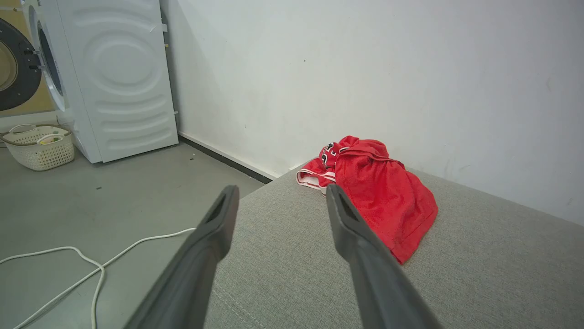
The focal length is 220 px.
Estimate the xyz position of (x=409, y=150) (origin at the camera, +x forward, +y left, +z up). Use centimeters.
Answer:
(67.1, -35.6, 2.5)

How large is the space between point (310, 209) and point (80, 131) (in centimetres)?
130.0

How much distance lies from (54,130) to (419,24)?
1781 millimetres

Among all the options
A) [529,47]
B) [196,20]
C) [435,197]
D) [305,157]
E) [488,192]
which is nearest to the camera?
[435,197]

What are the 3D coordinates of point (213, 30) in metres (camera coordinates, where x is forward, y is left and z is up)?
(1.031, 0.356, 0.593)

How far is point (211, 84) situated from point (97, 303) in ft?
3.23

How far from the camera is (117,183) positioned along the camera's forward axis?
107.7 cm

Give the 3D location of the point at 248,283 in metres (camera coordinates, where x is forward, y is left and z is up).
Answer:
(0.259, 0.048, -0.145)

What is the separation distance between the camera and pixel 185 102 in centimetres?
140.1

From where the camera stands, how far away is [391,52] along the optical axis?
2.022ft

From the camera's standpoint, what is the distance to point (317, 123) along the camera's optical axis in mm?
842

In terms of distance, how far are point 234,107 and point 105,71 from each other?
25.31 inches

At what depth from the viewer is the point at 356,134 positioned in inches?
29.80

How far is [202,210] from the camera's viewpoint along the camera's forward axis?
36.25 inches

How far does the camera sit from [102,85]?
3.514 ft

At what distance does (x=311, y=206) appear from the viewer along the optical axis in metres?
0.37

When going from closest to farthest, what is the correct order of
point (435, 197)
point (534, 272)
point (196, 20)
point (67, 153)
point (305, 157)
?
point (534, 272) → point (435, 197) → point (305, 157) → point (196, 20) → point (67, 153)

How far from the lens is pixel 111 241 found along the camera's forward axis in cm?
75.5

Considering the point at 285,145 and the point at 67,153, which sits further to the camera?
the point at 67,153

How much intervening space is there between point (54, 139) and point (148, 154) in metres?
0.47

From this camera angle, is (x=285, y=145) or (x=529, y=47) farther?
(x=285, y=145)

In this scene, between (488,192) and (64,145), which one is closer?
(488,192)

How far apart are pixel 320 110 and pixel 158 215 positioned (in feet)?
2.46
